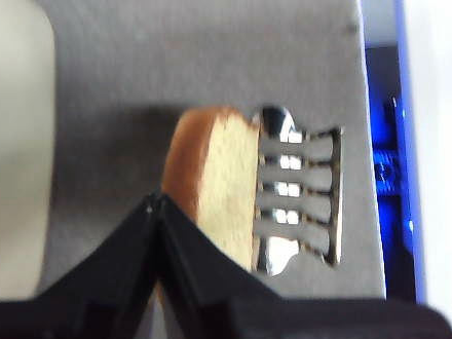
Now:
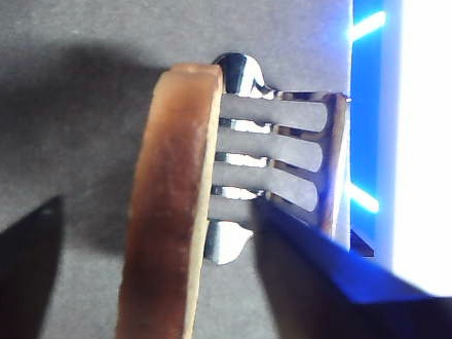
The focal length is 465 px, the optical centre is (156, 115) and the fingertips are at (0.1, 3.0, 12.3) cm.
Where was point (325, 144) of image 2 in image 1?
[333, 167]
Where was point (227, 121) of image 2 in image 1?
[275, 161]
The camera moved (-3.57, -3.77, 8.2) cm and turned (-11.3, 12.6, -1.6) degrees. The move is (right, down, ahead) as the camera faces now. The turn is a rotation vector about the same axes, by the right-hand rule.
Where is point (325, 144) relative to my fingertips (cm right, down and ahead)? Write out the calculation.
In image 1: (333, 167)
Lens distortion: small
Corrected for the turn = (333, 167) rotated by (11.3, -12.6, 1.6) degrees = (223, 78)
Shift in x = 223 - 325 = -102 px
Pixels from centre = 223 - 156 = 67 px
Depth = (focal length · move right - pixels from centre · move ahead) / shift = (465 · (-3.57) - 67 · 8.2) / (-102) = (-1660.05 - 549.4) / (-102) = -2209.45 / (-102) = 21.7 cm
Right of the camera = (x - centre x) · depth / focal length = (325 - 156) · 21.7 / 465 = 7.9 cm
Down from the camera = (y - centre y) · depth / focal length = (144 - 115) · 21.7 / 465 = 1.4 cm
From the fingertips = (right, down, depth) - fingertips = (7.9, 1.4, 21.7) - (0.1, 3.0, 12.3) = (7.8, -1.6, 9.4) cm
Between the fingers? no
